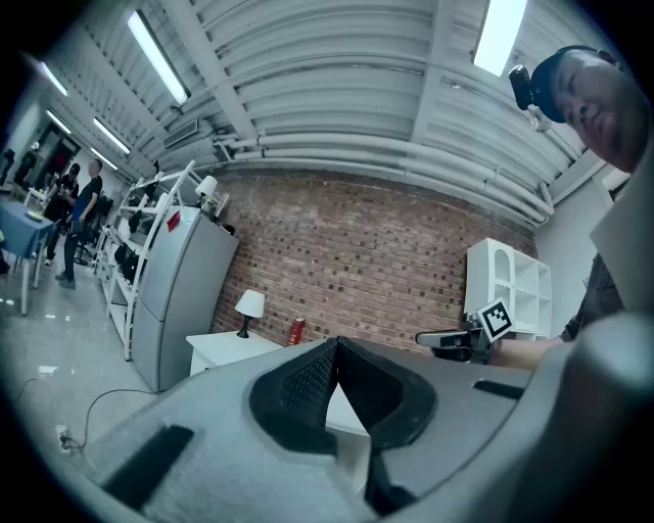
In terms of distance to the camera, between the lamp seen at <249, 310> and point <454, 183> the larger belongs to point <454, 183>.
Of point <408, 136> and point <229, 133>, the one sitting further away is point <229, 133>.
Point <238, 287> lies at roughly 1.324 meters from the camera.
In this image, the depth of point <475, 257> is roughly 0.986 meters.
